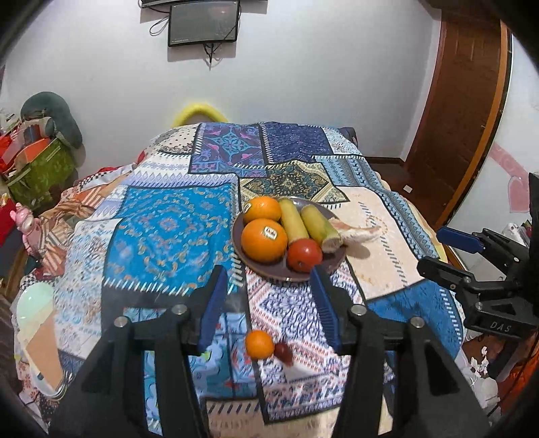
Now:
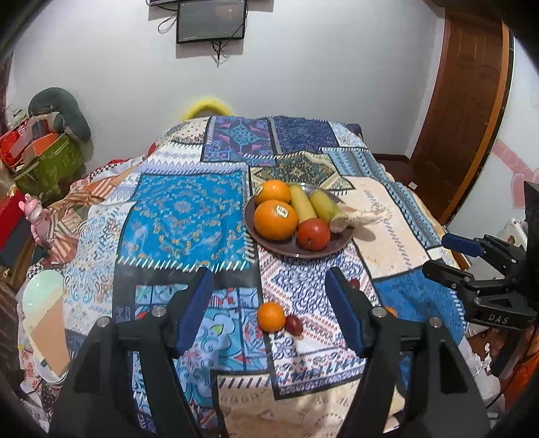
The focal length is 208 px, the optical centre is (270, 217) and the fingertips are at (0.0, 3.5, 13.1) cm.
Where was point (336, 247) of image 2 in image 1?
[328, 268]
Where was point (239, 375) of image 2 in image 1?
[229, 401]
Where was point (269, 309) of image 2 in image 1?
[257, 337]
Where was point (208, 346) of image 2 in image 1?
[196, 373]
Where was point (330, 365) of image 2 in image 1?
[320, 391]
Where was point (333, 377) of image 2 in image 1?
[323, 403]
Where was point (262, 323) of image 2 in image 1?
[250, 350]
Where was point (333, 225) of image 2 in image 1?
[325, 246]
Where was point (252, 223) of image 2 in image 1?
[240, 244]
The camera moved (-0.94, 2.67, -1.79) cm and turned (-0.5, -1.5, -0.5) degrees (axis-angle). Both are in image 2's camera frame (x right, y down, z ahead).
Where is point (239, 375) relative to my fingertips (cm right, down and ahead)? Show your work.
Same point in image 1: (229, 401)
Lens distortion: too large to triangulate
Estimated depth ≈ 17.8 cm
Right of the camera ≈ -3.4 cm
Down from the camera ≈ 17.4 cm
Offset = (right, down, depth) − fingertips = (-3.4, 17.4, 17.8) − (0.0, 3.5, 13.1) = (-3.4, 13.9, 4.7) cm
Is that point where the fingertips would close? no
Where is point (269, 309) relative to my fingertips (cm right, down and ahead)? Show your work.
Same point in image 1: (257, 337)
Lens distortion: too large to triangulate
Estimated depth ≈ 22.1 cm
Right of the camera ≈ -0.1 cm
Down from the camera ≈ 10.6 cm
Offset = (right, down, depth) − fingertips = (-0.1, 10.6, 22.1) − (0.0, 3.5, 13.1) = (-0.1, 7.1, 9.0) cm
Is that point where the fingertips would close? no
